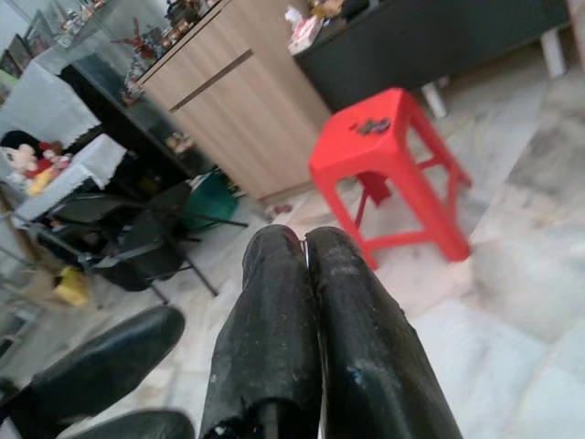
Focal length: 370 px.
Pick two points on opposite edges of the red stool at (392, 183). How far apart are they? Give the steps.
Physical span ~ 45.3 cm
Endpoints: (341, 111), (433, 241)
Span in the image = sqrt((433 - 341)**2 + (241 - 111)**2) = 159 px
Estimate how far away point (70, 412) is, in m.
0.161
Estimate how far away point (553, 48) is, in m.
1.190
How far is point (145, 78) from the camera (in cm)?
149.2
